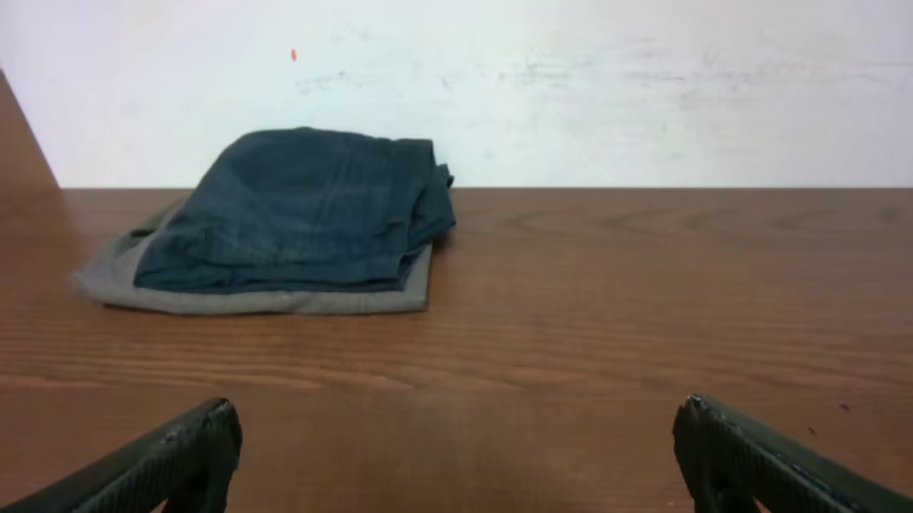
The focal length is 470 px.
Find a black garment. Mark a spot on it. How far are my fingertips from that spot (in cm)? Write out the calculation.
Where the fingertips would meet: at (455, 421), depth ≈ 9.5 cm
Black garment: at (315, 211), depth ≈ 45.1 cm
Ahead = object depth - fingertip depth = 45.1 - 9.5 = 35.6 cm
Right of the fingertips ≈ -13.9 cm
Down from the fingertips ≈ -7.8 cm
Straight-line distance = √(ahead² + right² + down²) = √(35.6² + (-13.9)² + (-7.8)²) = 39.0 cm
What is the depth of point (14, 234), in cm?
51.2
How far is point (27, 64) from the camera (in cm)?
53.2
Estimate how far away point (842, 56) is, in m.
0.529
